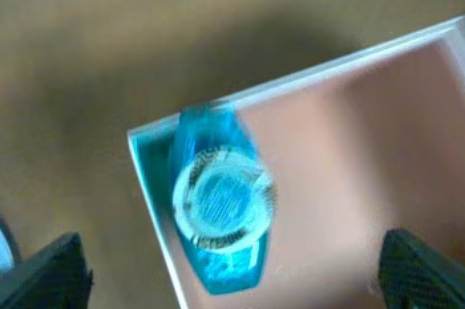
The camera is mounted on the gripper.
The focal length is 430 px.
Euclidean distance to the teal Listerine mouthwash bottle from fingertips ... 4 cm
